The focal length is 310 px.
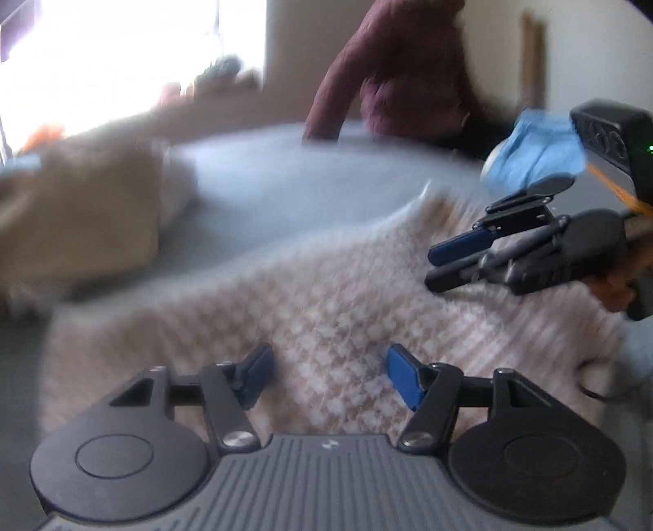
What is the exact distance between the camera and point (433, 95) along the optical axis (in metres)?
0.706

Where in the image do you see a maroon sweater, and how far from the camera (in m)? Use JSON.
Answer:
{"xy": [400, 69], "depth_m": 0.659}

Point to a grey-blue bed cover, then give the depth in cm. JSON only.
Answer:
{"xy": [285, 188], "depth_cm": 47.3}

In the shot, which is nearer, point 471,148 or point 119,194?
point 119,194

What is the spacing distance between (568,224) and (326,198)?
0.353 metres

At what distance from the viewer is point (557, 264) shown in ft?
0.402

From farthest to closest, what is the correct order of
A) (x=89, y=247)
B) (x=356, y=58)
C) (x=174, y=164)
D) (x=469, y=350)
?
1. (x=356, y=58)
2. (x=174, y=164)
3. (x=89, y=247)
4. (x=469, y=350)

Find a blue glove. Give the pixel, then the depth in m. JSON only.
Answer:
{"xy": [535, 150], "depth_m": 0.507}

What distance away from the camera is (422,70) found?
2.161ft

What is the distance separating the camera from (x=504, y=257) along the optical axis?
15.1 cm

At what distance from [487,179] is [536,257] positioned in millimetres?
551

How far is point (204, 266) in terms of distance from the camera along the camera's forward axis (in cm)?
30.5

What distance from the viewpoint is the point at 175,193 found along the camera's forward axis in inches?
14.90

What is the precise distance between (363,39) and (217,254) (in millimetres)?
655

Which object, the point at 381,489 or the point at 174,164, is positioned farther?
the point at 174,164

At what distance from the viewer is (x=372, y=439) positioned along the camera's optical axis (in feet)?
0.206

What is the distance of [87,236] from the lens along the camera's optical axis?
272 mm

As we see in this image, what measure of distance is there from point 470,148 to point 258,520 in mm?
938

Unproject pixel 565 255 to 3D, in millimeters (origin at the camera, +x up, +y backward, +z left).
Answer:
(12, -123, -121)

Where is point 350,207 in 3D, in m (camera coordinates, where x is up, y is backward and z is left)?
(0.099, -0.419, -0.027)
